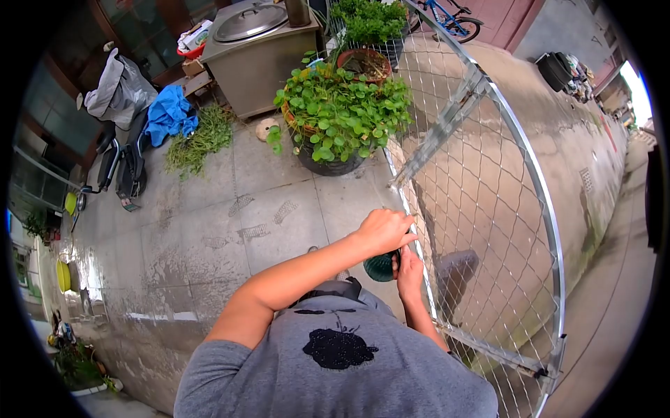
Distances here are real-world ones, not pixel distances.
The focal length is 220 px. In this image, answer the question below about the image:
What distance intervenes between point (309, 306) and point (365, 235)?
0.18 m

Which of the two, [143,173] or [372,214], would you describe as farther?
[143,173]

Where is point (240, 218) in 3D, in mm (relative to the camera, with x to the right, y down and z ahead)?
(-707, 157, 1479)

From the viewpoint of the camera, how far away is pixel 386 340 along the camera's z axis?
0.24 metres

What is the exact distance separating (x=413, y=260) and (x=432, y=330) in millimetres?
171

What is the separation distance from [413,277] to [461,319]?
77.7 centimetres

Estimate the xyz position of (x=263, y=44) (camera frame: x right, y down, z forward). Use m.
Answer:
(-0.414, -0.877, 0.939)

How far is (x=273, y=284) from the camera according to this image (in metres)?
0.33

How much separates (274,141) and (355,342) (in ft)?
2.76

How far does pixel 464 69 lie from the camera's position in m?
0.51

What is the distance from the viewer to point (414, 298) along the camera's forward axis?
39.6 cm

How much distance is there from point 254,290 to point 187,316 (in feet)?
5.24

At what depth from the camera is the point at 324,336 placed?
0.25 metres

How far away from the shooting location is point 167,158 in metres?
1.62

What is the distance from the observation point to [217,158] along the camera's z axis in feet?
5.21

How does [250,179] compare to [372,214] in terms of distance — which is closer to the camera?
[372,214]

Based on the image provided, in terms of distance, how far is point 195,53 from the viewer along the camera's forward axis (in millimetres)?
1327

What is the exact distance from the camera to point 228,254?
140.0cm

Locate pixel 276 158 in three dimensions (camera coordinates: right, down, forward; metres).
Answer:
(-0.453, -0.297, 1.587)

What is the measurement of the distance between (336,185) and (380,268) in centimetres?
106.4
